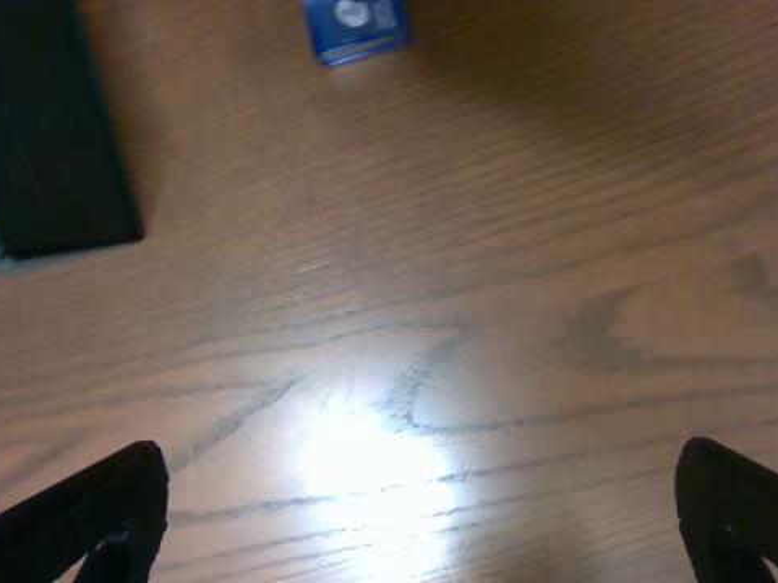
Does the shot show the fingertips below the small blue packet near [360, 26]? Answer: yes
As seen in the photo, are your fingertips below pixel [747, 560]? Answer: no
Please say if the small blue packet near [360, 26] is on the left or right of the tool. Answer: left
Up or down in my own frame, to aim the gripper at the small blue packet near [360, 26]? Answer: up
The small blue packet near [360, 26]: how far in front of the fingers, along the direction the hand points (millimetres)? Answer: about 153 millimetres
